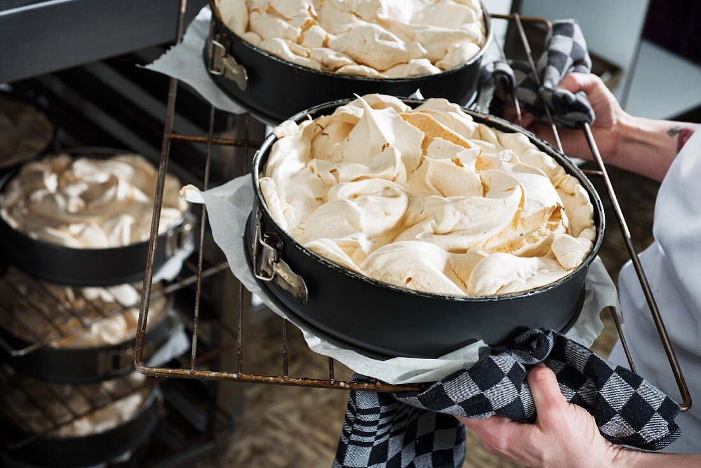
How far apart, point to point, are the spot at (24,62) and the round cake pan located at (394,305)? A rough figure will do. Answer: Straight-line distance, the spot at (24,62) to the round cake pan located at (394,305): 53 centimetres.
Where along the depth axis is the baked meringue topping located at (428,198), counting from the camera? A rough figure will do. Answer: In camera coordinates, the baked meringue topping located at (428,198) has a depth of 96 centimetres.
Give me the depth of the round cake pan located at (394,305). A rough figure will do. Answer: The round cake pan located at (394,305) sits 89 centimetres from the camera.
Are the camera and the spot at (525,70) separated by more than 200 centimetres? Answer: No.
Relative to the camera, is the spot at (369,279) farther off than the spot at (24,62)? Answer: No.
